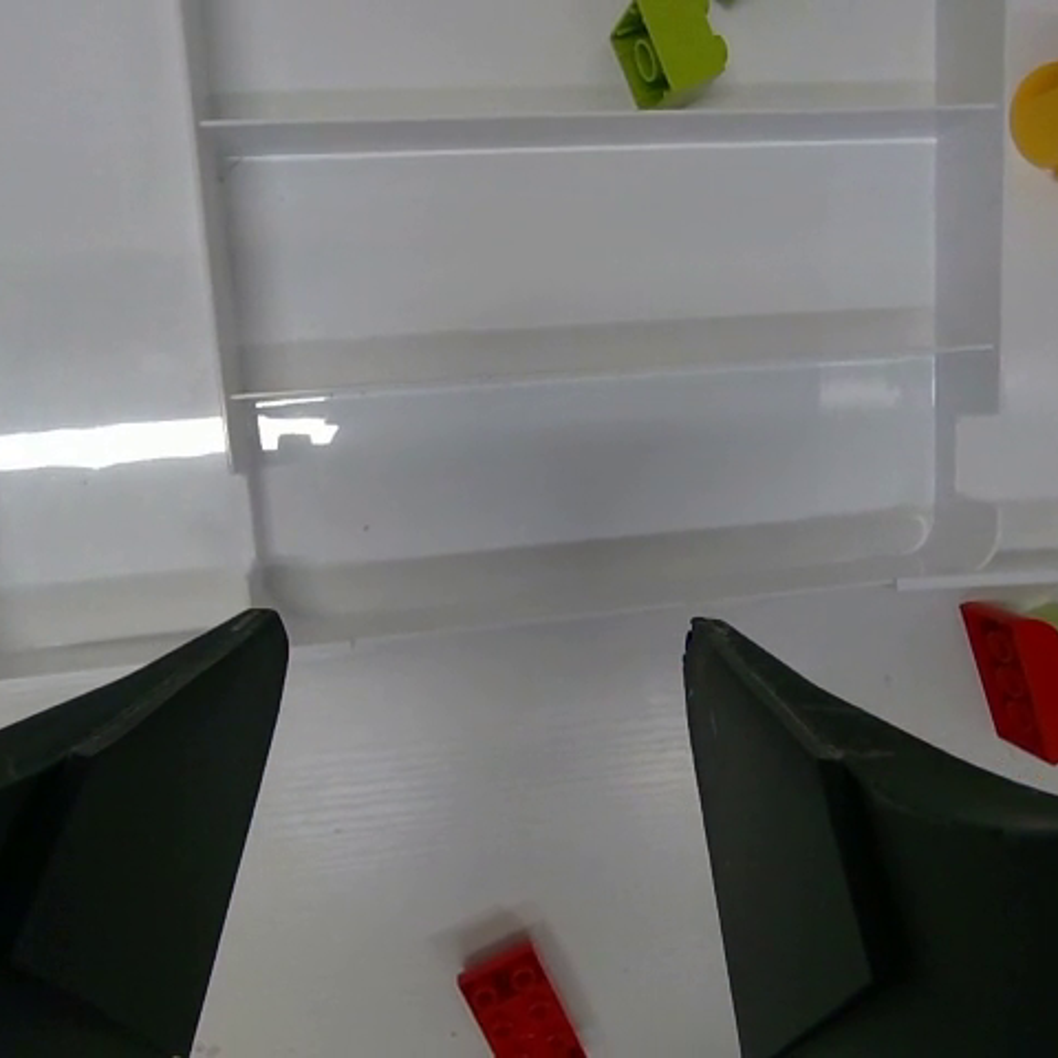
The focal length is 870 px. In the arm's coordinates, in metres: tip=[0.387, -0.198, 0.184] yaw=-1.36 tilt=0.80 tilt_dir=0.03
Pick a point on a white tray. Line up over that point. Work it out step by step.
White tray: at (329, 309)
Where the gripper would land: (411, 537)
Gap right in the picture ≈ -0.028 m
Gap up in the picture ≈ 0.080 m
Picture right, in the arm's axes = (cos(yaw), sin(yaw)) = (cos(-1.36), sin(-1.36)) = (0.209, -0.978)
Picture up, in the arm's axes = (-sin(yaw), cos(yaw)) = (0.978, 0.209)
Move = gap right · picture right + gap up · picture up = -0.028 · (0.209, -0.978) + 0.080 · (0.978, 0.209) = (0.072, 0.044) m
New position = tip + move = (0.387, -0.198) + (0.072, 0.044) = (0.459, -0.154) m
Distance to move = √(0.072² + 0.044²) = 0.084 m
Lined up before moving (within 0.02 m)? 0.084 ≥ 0.02, so no
